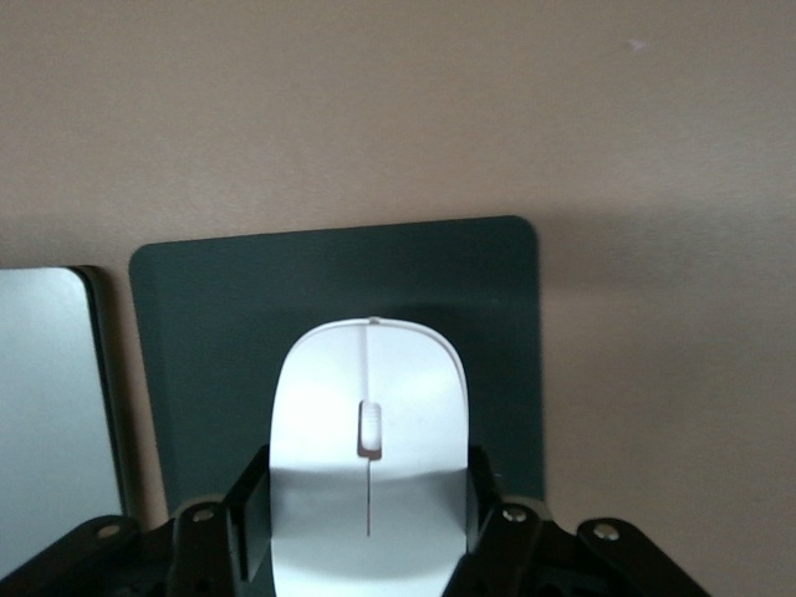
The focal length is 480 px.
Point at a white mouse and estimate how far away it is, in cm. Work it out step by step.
Position in the image: (368, 419)
Edge pixels: (270, 457), (467, 457)
Apparent size = 467 - 270 = 197 px
True size ≈ 5.5 cm
Distance = focal length * true size / apparent size = 480 * 5.5 / 197 = 13.4 cm
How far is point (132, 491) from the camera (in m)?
0.20
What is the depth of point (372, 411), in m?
0.13
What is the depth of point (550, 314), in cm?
19.3
